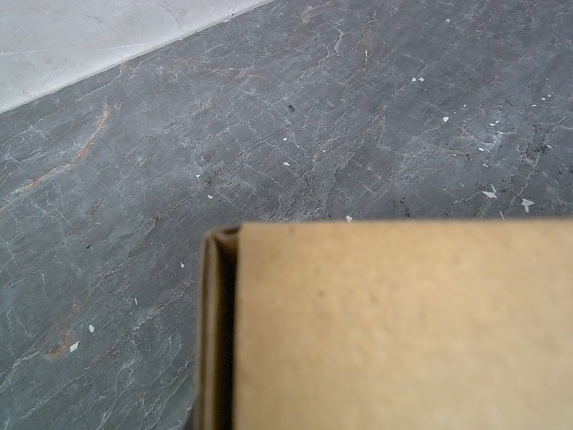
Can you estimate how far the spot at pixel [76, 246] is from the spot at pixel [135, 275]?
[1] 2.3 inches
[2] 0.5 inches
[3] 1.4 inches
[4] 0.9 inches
1
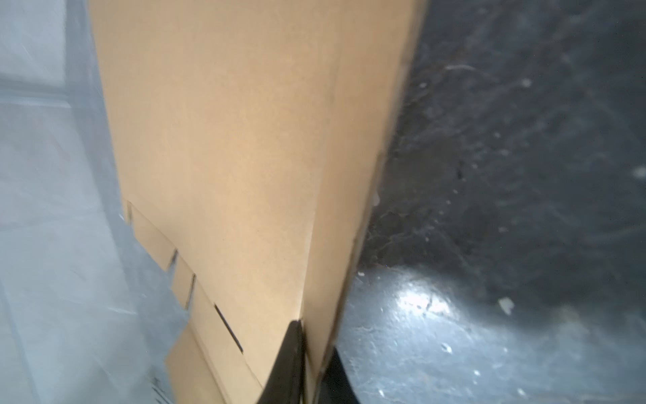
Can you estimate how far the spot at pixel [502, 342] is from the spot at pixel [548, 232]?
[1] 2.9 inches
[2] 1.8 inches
2
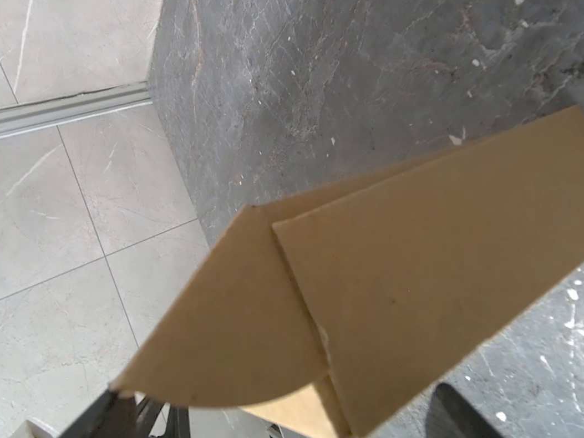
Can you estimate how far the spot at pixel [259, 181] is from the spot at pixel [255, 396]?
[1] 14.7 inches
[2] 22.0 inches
1
